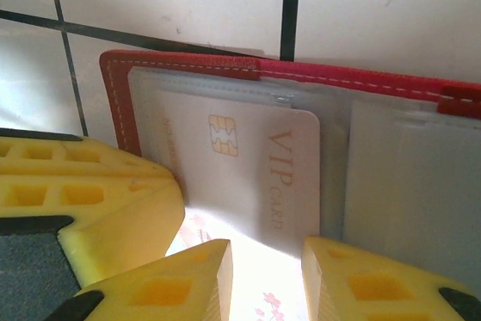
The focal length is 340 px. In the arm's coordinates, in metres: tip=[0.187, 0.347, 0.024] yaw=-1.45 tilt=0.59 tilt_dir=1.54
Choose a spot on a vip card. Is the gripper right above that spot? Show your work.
Vip card: at (244, 169)
Where the gripper would land: (280, 242)
Offset right in the picture ≈ -0.010 m
Offset up in the picture ≈ 0.021 m
Picture right, in the arm's axes = (cos(yaw), sin(yaw)) = (cos(-1.45), sin(-1.45)) = (0.121, -0.993)
Picture up, in the arm's axes = (-sin(yaw), cos(yaw)) = (0.993, 0.121)
Move = offset right × picture right + offset up × picture up = -0.010 × (0.121, -0.993) + 0.021 × (0.993, 0.121) = (0.020, 0.012) m
New position = tip + move = (0.187, 0.347) + (0.020, 0.012) = (0.207, 0.359) m
Length of the move = √(0.020² + 0.012²) = 0.023 m
Lined up (within 0.02 m)? 0.023 ≥ 0.02, so no
